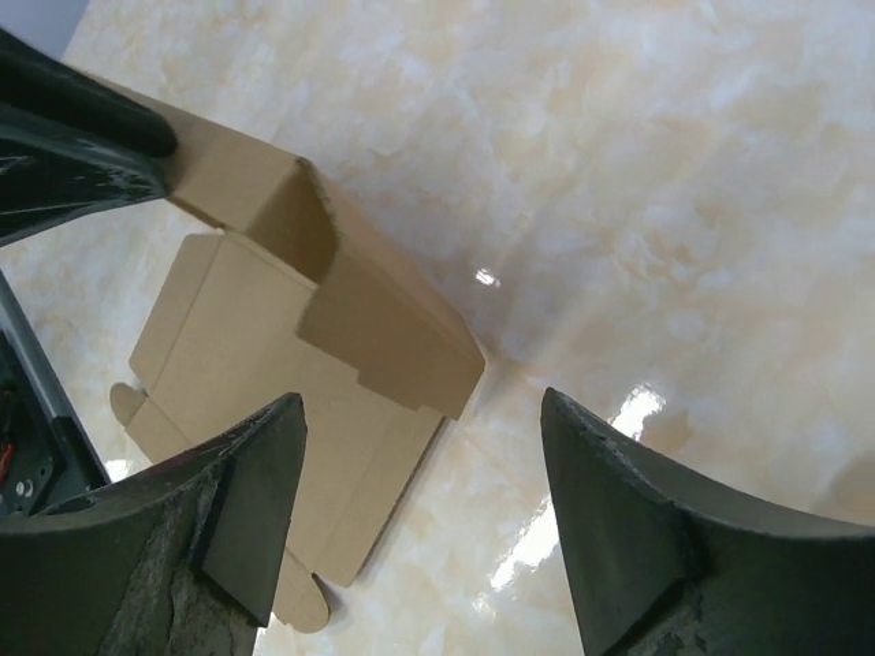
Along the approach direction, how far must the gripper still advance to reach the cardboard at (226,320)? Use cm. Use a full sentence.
Counting only the direction the gripper points, the cardboard at (226,320) is ahead of the jaw tips by 15.7 cm.
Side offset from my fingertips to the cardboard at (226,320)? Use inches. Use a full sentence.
The side offset from the fingertips to the cardboard at (226,320) works out to 5.4 in to the left.
